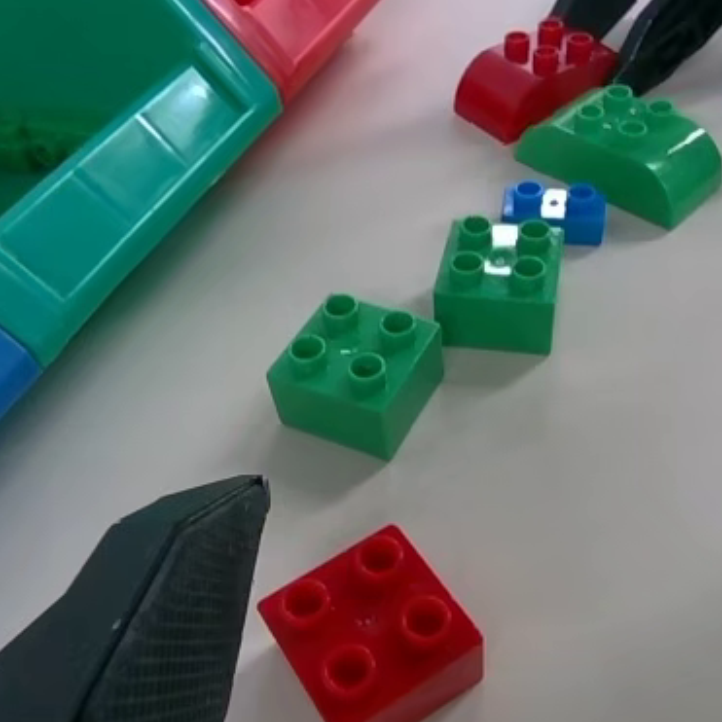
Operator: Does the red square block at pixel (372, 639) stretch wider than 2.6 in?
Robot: no
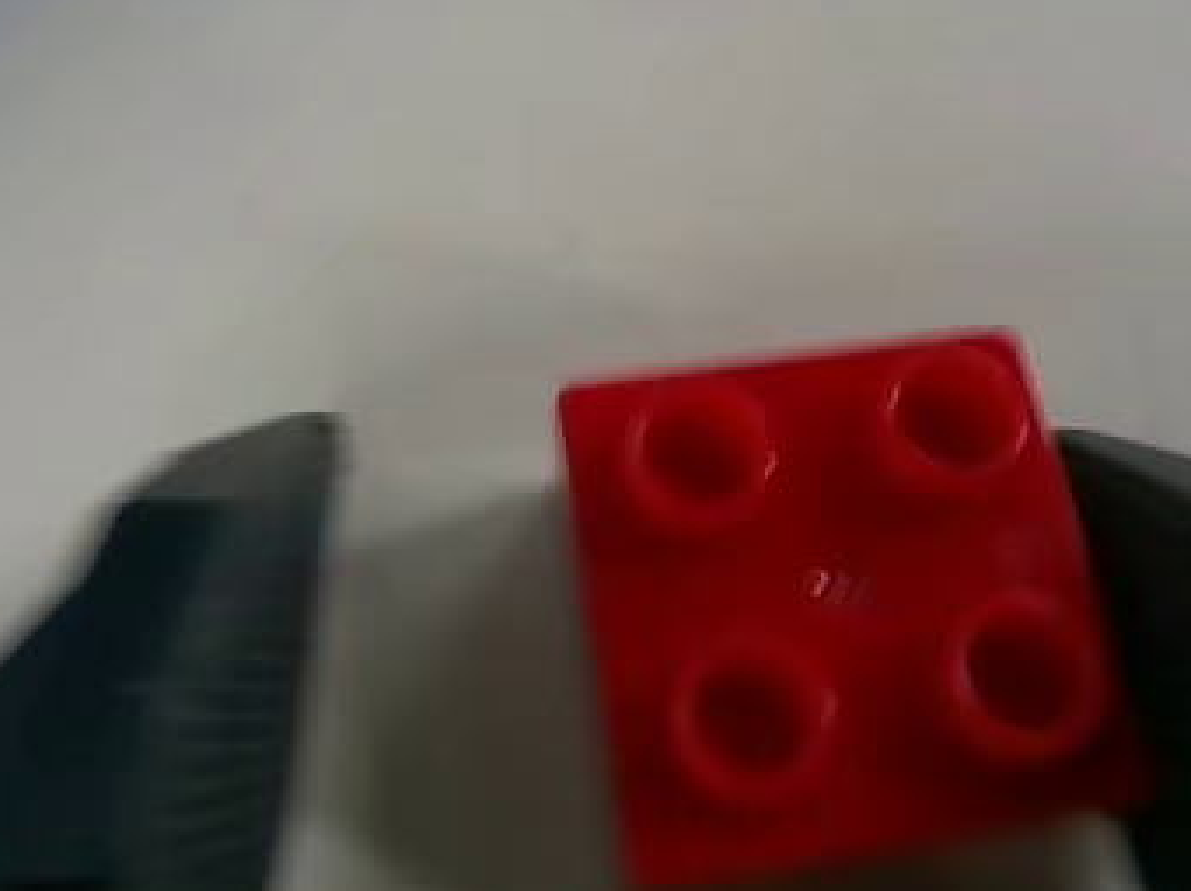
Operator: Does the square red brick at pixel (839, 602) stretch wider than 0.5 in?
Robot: yes
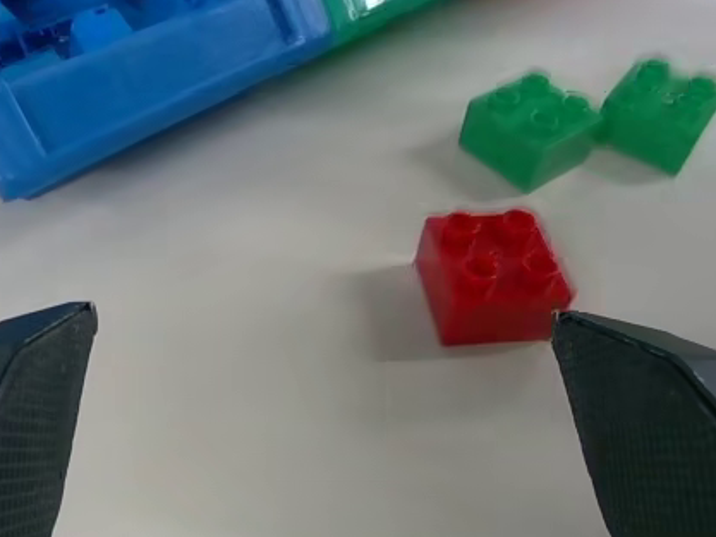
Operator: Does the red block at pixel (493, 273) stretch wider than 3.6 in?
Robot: no
